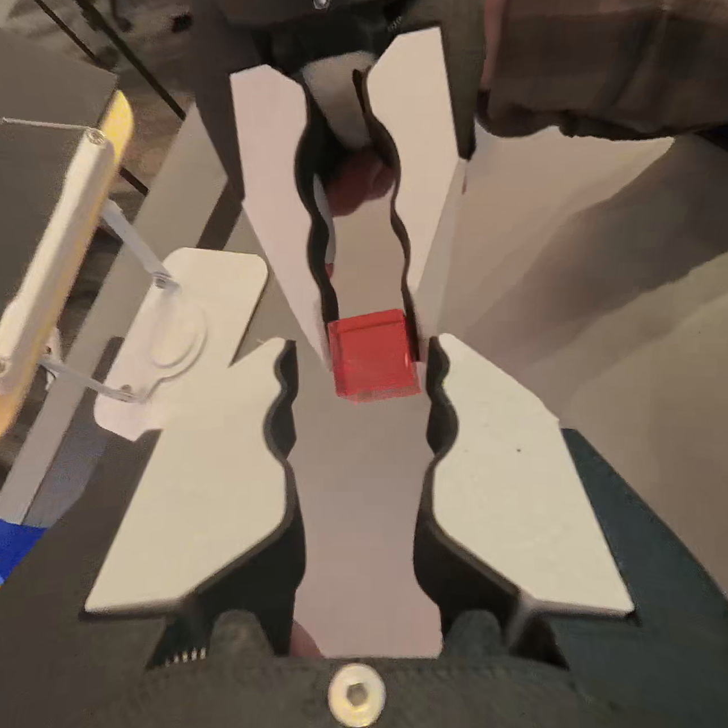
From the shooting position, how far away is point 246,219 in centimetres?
53.1

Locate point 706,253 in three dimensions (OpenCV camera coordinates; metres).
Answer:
(0.236, -0.075, 0.320)

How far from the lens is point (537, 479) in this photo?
80mm

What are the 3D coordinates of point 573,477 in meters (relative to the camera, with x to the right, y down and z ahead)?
(0.037, 0.020, 0.080)

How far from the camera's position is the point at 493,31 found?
0.230 m

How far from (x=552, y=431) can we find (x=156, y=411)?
0.458 meters

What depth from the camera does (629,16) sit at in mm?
234

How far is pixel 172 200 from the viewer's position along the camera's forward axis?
0.602 meters

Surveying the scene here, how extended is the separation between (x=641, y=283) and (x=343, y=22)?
0.908ft

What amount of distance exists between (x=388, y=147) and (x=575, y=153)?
1.008ft

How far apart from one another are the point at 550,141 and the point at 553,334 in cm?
18.2

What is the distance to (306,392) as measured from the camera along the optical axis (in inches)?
16.15

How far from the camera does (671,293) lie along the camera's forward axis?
0.320m

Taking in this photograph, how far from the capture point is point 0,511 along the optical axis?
51.9 centimetres

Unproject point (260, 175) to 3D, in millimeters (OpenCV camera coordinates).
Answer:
(-35, -62, 153)

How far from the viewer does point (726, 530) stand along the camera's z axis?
0.262 meters
